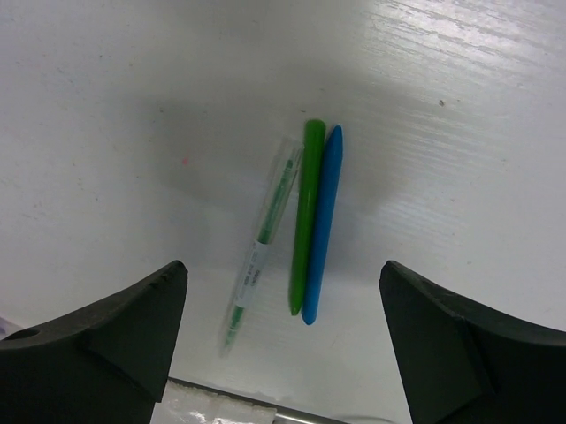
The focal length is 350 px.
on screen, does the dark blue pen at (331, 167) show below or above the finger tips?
Above
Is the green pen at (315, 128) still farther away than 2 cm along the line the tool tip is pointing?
Yep
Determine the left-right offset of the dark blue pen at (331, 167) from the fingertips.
2 cm to the right
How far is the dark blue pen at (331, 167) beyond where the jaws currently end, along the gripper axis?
~4 cm
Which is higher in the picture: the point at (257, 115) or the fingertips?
The point at (257, 115)
